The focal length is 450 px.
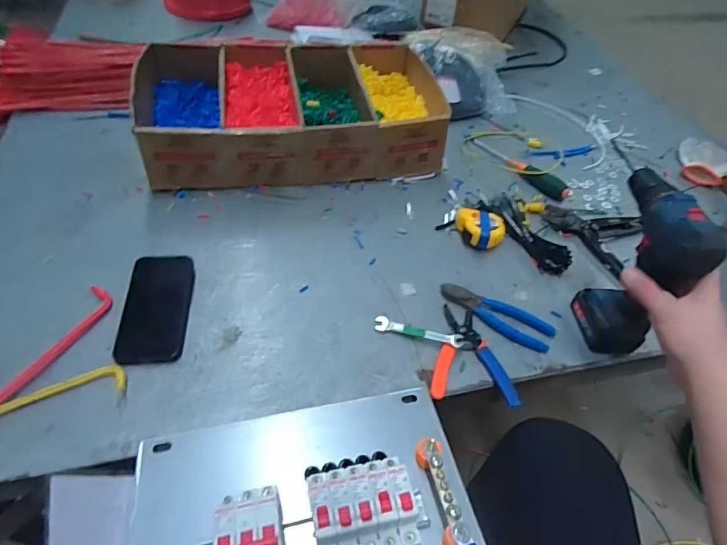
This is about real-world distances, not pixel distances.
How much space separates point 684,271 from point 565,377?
20.7 cm

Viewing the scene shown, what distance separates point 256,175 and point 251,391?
0.398 meters

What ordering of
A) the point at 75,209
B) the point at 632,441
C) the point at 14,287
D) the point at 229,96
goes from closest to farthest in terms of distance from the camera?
the point at 14,287, the point at 75,209, the point at 229,96, the point at 632,441

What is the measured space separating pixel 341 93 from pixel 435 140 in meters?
0.308

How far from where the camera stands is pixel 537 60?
130.1 cm

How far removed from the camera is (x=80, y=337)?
57.1 cm

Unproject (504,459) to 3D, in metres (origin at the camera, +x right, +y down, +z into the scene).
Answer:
(0.150, 0.199, 0.483)

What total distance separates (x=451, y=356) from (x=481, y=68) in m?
0.790

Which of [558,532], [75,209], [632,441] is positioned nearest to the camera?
[558,532]

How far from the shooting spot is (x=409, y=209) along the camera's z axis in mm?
803

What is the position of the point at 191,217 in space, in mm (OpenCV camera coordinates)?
(-284, -91, 750)

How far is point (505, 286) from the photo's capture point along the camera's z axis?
700 mm

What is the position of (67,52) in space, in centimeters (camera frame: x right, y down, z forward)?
(-69.8, -51.7, 106.9)

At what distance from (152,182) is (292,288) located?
0.322 m

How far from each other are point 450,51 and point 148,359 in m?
0.919

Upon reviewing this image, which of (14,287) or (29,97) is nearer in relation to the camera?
(14,287)

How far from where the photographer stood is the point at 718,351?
0.440 meters

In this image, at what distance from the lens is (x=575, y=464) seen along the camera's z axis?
474 millimetres

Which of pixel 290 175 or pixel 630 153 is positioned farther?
pixel 630 153

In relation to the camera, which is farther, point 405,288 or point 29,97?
point 29,97

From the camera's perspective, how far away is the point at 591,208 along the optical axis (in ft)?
2.807

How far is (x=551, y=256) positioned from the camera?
0.736m

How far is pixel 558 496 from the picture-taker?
45.8 centimetres
